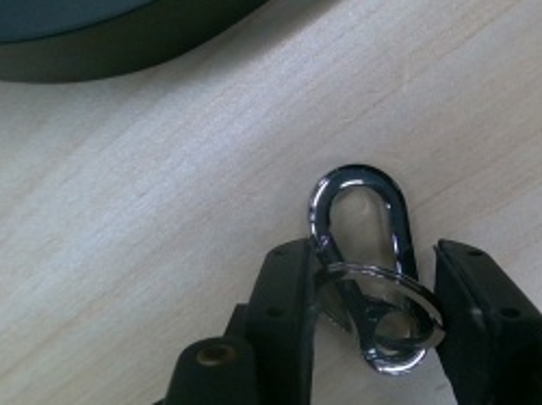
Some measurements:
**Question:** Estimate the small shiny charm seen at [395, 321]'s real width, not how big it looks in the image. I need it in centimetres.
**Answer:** 1.9

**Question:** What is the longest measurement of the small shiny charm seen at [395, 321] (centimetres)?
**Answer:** 4.6

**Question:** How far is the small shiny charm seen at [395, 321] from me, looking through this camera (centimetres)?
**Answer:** 9.5

